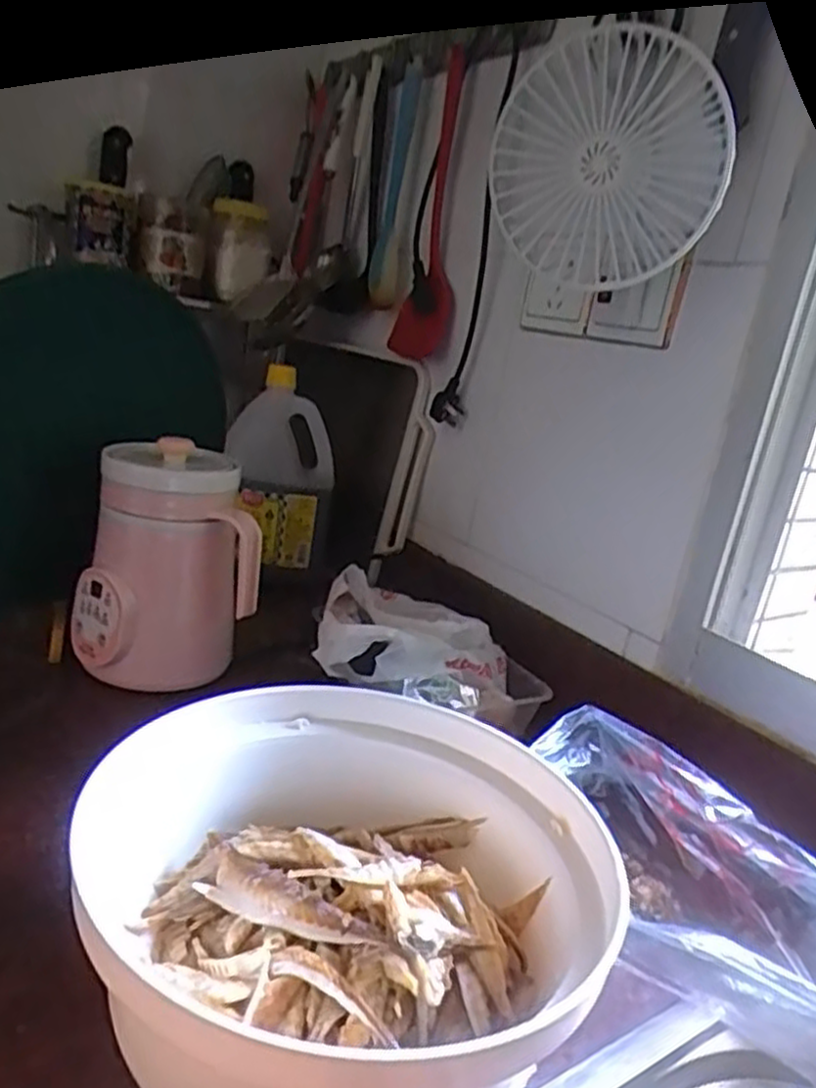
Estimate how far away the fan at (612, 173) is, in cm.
50.4
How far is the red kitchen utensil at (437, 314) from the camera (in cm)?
79.8
